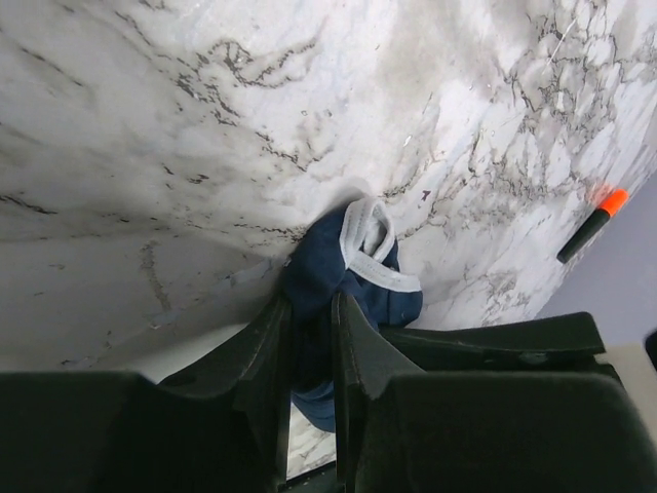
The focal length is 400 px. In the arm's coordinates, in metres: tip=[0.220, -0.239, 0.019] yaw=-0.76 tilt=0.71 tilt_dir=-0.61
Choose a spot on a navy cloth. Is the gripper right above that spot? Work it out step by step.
Navy cloth: pixel (315, 274)
Going straight down, the gripper lands at: (313, 302)
Offset right in the picture ≈ 0.000 m
Offset up in the picture ≈ 0.016 m
Picture right, in the arm's axes = (cos(yaw), sin(yaw)) = (cos(-0.76), sin(-0.76)) = (0.725, -0.689)
Picture up, in the arm's axes = (-sin(yaw), cos(yaw)) = (0.689, 0.725)
Move = offset right × picture right + offset up × picture up = 0.000 × (0.725, -0.689) + 0.016 × (0.689, 0.725) = (0.011, 0.012) m
Goal = tip + move = (0.220, -0.239) + (0.011, 0.012) = (0.231, -0.227) m
Length of the move = √(0.011² + 0.012²) = 0.016 m
Lined up (within 0.02 m)? 0.016 < 0.02, so yes
